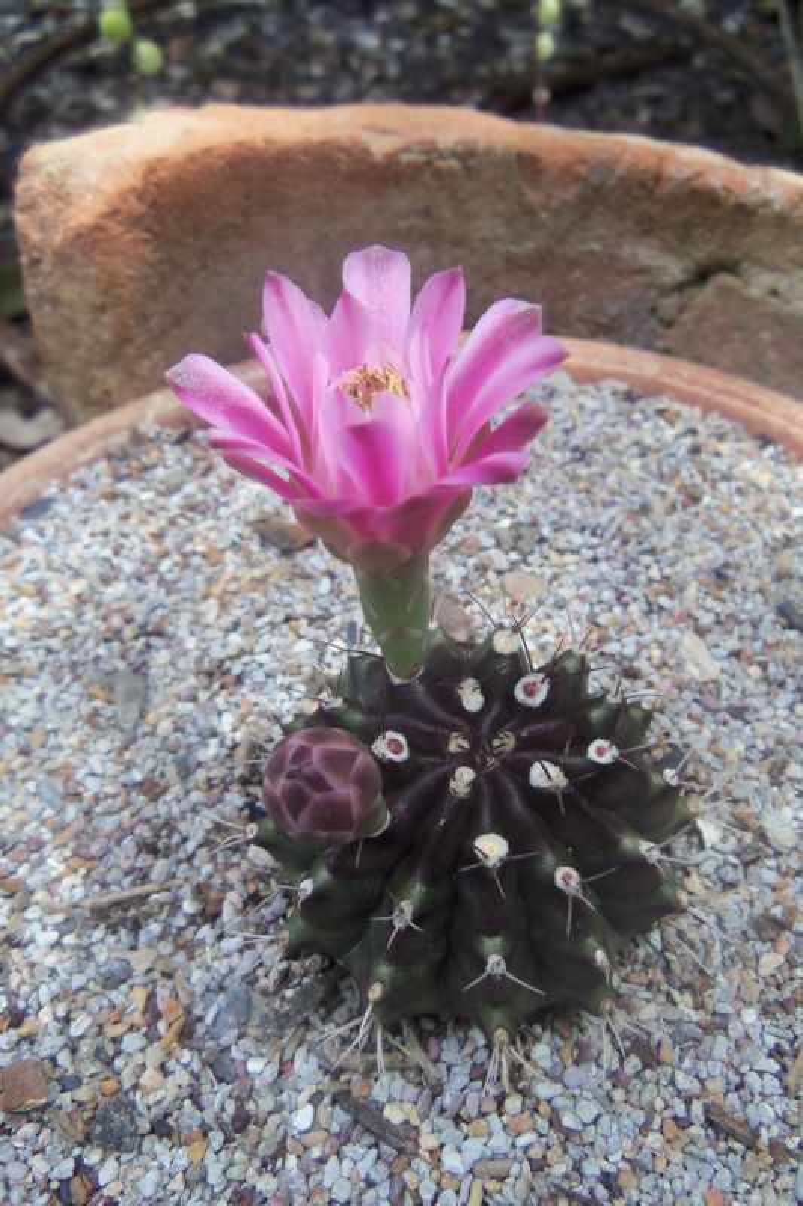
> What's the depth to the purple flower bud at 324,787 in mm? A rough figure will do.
213 mm
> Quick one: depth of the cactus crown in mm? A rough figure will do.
231 mm
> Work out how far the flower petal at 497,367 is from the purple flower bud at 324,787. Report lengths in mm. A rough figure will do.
56 mm
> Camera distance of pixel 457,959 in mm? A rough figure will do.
241 mm
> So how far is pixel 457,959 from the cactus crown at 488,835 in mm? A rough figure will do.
21 mm
